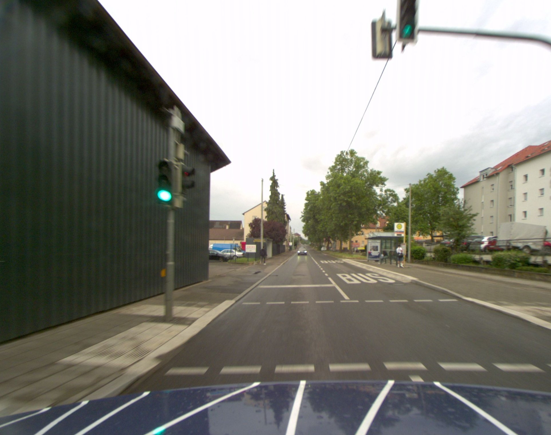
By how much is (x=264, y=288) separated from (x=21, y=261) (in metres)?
7.75

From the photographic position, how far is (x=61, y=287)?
4.95 m

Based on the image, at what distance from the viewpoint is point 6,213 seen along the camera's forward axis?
4207mm

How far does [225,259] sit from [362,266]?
55.6 ft

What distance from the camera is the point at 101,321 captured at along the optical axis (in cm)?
574

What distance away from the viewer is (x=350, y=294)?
337 inches

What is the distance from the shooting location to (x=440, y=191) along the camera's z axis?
50927 millimetres

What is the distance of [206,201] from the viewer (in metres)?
12.0

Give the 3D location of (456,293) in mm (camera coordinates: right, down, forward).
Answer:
(6016, 2486, 7778)

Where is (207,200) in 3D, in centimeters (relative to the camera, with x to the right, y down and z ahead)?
(-290, -68, 1208)

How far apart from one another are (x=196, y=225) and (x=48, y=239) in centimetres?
605

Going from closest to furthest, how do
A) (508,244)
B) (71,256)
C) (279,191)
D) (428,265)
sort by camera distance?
(71,256) < (508,244) < (428,265) < (279,191)

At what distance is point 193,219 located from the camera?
10566mm

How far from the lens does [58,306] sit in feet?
15.9

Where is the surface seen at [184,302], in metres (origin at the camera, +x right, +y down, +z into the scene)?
(-2.62, 2.52, 7.78)

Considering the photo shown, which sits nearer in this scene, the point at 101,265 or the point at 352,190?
the point at 101,265

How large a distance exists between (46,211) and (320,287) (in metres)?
8.45

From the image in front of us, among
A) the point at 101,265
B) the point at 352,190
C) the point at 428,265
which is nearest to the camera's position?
the point at 101,265

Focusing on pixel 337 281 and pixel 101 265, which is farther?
pixel 337 281

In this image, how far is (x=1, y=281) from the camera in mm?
4069

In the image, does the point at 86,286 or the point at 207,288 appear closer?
the point at 86,286

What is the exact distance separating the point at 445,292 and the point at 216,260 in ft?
86.6

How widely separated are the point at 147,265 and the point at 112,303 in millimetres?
1507
